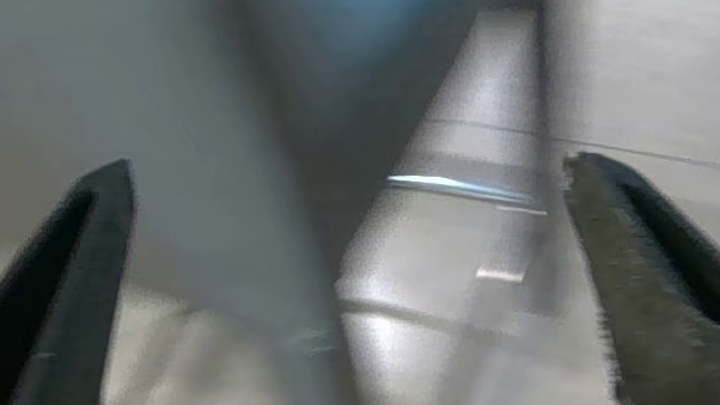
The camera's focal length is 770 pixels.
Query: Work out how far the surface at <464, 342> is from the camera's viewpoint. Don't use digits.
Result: Thirty-six inches
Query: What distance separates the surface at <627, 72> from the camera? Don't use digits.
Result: Forty-seven inches
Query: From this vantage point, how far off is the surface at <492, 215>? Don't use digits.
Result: Forty-one inches
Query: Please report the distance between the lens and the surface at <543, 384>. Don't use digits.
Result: Thirty-four inches
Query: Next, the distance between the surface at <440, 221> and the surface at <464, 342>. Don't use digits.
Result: Eight inches
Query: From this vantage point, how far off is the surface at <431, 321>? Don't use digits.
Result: Thirty-seven inches
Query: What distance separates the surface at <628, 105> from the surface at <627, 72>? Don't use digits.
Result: Three inches
